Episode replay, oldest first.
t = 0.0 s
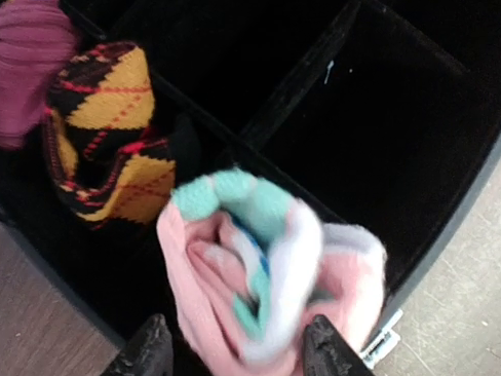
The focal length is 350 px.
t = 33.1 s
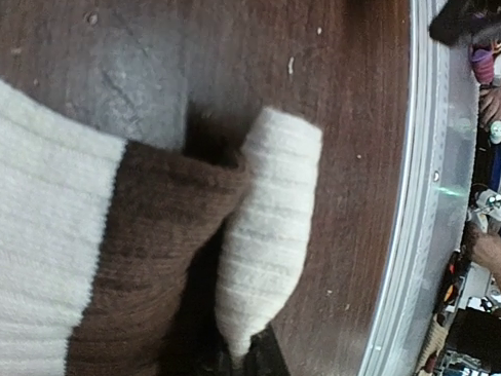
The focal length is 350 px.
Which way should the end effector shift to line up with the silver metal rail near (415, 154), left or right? Right.
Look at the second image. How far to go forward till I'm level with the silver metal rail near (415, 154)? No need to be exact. 144 mm.
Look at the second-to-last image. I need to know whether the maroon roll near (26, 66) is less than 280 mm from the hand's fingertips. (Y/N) Y.
